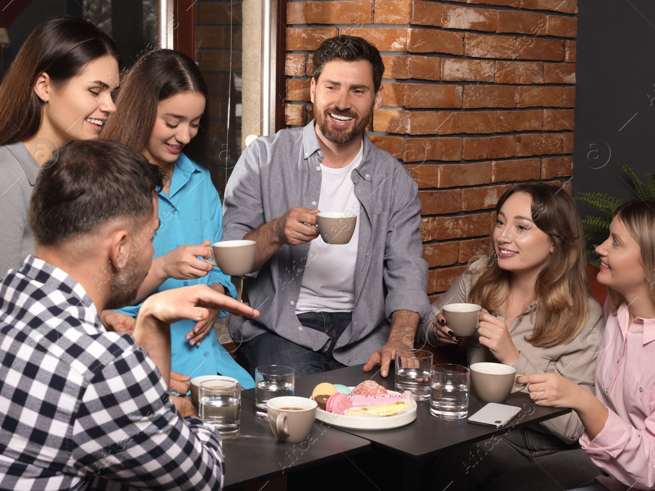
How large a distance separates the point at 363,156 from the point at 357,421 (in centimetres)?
144

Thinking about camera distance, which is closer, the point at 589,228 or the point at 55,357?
the point at 55,357

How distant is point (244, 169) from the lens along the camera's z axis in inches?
109

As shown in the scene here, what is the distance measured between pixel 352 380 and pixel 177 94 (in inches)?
43.9

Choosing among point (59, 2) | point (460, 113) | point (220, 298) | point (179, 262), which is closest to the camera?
point (220, 298)

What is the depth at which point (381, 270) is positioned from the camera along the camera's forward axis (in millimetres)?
2796

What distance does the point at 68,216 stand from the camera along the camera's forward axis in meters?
1.25

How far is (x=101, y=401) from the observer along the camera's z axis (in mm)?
1125

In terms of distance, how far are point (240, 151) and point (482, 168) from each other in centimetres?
114

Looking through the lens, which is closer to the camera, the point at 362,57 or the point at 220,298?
the point at 220,298

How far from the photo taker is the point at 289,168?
2.78m

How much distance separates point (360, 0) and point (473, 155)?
2.88 ft

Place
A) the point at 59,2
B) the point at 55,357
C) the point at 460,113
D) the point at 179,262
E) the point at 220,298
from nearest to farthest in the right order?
the point at 55,357 → the point at 220,298 → the point at 179,262 → the point at 59,2 → the point at 460,113

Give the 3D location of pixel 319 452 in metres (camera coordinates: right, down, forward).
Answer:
(-0.02, 0.43, 1.47)

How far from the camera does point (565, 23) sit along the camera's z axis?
364 centimetres

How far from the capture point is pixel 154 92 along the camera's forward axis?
2.32m

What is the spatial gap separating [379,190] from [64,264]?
172cm

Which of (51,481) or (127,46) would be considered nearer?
(51,481)

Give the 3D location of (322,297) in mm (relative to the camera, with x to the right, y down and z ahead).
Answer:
(-18, 204, 2734)

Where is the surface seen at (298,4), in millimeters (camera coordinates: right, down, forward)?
(-130, -1079, 3153)

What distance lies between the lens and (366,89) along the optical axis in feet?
9.13

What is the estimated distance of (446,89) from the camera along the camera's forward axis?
3.10 meters

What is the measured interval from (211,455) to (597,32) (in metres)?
3.22
